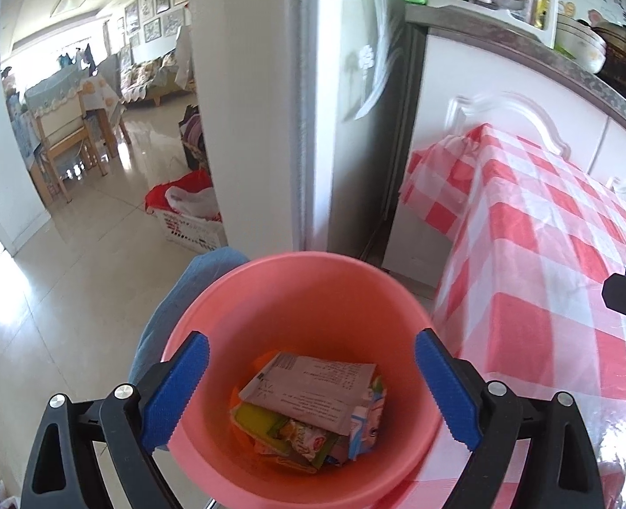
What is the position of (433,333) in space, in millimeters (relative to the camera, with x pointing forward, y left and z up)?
(103, -50, -33)

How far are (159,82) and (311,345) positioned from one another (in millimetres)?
4065

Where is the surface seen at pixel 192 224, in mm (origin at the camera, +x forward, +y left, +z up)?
(878, 419, 106)

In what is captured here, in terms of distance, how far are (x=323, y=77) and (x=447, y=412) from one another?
277 millimetres

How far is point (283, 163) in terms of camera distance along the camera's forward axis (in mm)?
314

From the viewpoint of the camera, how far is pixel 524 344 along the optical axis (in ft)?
0.383

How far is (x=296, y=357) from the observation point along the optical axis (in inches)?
12.94

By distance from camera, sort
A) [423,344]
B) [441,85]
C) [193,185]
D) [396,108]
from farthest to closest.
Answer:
1. [193,185]
2. [396,108]
3. [441,85]
4. [423,344]

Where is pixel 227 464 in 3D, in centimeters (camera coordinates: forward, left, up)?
(15.3, 6.5, -15.8)

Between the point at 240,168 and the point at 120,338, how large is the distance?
2.489 ft

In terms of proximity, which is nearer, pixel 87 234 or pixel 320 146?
pixel 320 146

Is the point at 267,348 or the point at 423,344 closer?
the point at 423,344

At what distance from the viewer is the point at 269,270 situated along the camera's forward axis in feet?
0.810

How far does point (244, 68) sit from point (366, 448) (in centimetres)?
42.0

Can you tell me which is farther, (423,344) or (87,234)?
(87,234)

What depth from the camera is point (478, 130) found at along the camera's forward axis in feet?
1.321

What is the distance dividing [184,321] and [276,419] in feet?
0.577

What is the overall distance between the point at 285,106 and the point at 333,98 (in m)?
0.053

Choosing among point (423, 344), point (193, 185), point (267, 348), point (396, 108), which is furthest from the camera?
point (193, 185)

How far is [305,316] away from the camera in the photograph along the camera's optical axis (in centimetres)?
30.5

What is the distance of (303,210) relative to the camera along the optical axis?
1.111 feet

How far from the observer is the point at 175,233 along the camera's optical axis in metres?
0.970

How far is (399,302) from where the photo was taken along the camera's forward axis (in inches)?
8.95
